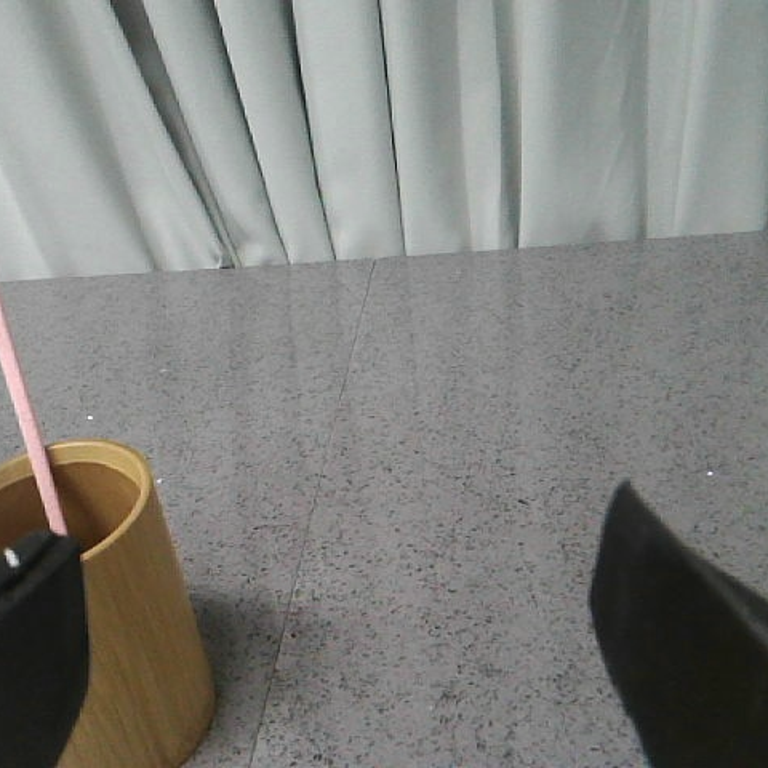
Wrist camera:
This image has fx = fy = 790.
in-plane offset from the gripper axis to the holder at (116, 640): left by 0.079 metres, down by 0.127 metres
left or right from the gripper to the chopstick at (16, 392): left
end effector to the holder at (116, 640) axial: 0.140 metres
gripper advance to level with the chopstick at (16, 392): 0.174 metres
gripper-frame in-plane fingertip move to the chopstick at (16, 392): left by 0.117 metres, down by 0.042 metres
